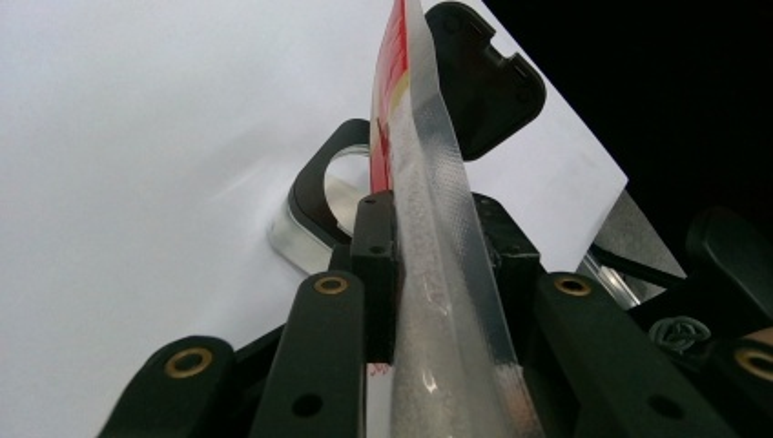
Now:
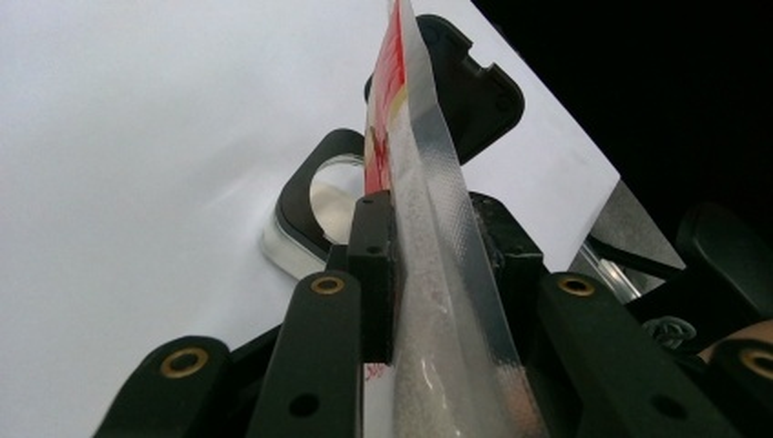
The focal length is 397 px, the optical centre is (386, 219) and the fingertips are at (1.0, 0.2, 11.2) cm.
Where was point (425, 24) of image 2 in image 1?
[448, 11]
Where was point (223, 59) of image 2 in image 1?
[234, 49]
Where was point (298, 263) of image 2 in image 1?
[309, 255]
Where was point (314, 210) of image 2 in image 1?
[328, 200]
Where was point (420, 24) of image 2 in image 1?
[438, 10]
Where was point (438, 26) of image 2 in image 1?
[461, 13]
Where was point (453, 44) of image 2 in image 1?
[475, 32]
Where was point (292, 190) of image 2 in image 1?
[306, 179]
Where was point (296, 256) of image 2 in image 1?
[307, 247]
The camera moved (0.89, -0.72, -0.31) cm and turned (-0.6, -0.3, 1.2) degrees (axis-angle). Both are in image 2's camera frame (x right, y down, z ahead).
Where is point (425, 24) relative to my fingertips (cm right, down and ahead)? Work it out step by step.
Match in image 1: (448, 11)
Lens distortion: small
Corrected for the turn = (448, 11) rotated by (0.6, 0.3, -1.2) degrees = (446, 4)
Parallax in x = 446 - 425 = 21 px
Pixels from centre = 446 - 386 = 60 px
Depth = (focal length * move right - pixels from centre * move ahead) / parallax = (397 * 0.89 - 60 * (-0.31)) / 21 = (353.33 - (-18.6)) / 21 = 371.93 / 21 = 17.7 cm
Right of the camera = (x - centre x) * depth / focal length = (425 - 386) * 17.7 / 397 = 1.7 cm
Down from the camera = (y - centre y) * depth / focal length = (24 - 219) * 17.7 / 397 = -8.7 cm
Offset = (right, down, depth) - fingertips = (1.7, -8.7, 17.7) - (1.0, 0.2, 11.2) = (0.7, -8.9, 6.5) cm
Between the fingers? no
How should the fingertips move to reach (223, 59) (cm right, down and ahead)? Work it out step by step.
Match in image 1: (234, 49)
Lens distortion: small
Corrected for the turn = (234, 49) rotated by (0.6, 0.3, -1.2) degrees = (232, 48)
Parallax in y = 48 - 59 = -11 px
Pixels from centre = 48 - 219 = -171 px
Depth = (focal length * move down - pixels from centre * move ahead) / parallax = (397 * (-0.72) - (-171) * (-0.31)) / (-11) = (-285.84 - 53.01) / (-11) = -338.85 / (-11) = 30.8 cm
Right of the camera ~ -12.8 cm
Down from the camera ~ -12.5 cm
Offset = (right, down, depth) - fingertips = (-12.8, -12.5, 30.8) - (1.0, 0.2, 11.2) = (-13.8, -12.7, 19.6) cm
Between the fingers? no
